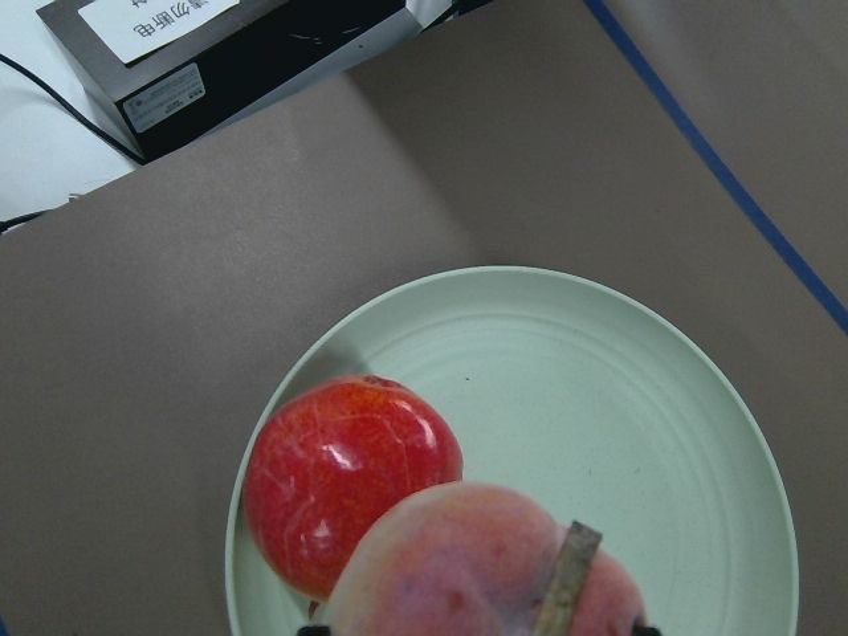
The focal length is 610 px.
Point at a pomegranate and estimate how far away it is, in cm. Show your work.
Pixel: (346, 477)
Edges: (257, 546), (419, 398)
Apparent size = sqrt((419 - 257)^2 + (546 - 398)^2) = 219 px
Physical size: about 7.4 cm
Depth = focal length * physical size / apparent size = 610 * 7.4 / 219 = 20.6 cm
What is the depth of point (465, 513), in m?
0.15
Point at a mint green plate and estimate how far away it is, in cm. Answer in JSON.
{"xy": [623, 412], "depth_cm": 28.1}
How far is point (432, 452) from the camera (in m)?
0.21
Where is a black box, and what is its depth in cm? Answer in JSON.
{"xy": [240, 66], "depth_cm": 38.8}
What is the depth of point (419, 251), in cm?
30.2
